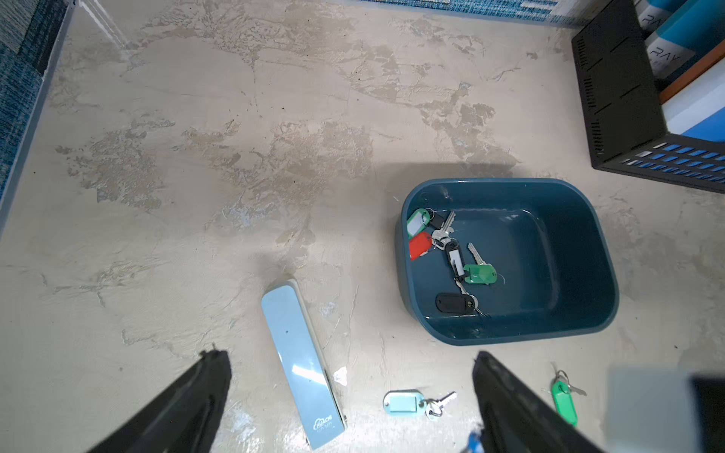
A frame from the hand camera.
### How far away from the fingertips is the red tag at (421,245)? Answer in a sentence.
Measured from the fingertips, the red tag at (421,245) is 25 cm away.

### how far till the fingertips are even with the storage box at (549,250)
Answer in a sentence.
Projected onto the approach axis, the distance from the fingertips to the storage box at (549,250) comes to 23 cm.

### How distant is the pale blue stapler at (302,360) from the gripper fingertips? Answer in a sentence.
Distance from the claw tips to the pale blue stapler at (302,360) is estimated at 16 cm.

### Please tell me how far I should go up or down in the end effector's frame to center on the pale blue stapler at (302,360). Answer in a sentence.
In the gripper frame, the vertical correction needed to align with the pale blue stapler at (302,360) is 12 cm down.

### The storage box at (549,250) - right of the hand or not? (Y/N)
Y

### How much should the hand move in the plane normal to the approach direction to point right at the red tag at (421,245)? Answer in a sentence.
The alignment correction needed for the red tag at (421,245) in gripper coordinates is 9 cm right and 9 cm down.

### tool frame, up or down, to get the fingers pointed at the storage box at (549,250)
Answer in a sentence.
To aim directly at the storage box at (549,250), the end effector must shift, in its own frame, down.

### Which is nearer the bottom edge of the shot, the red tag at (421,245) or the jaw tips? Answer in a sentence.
The jaw tips are nearer the bottom of the shot than the red tag at (421,245).

